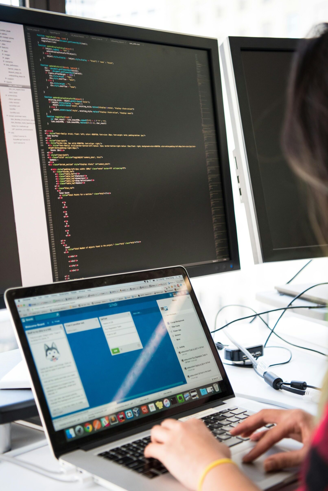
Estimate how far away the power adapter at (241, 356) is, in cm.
81.2
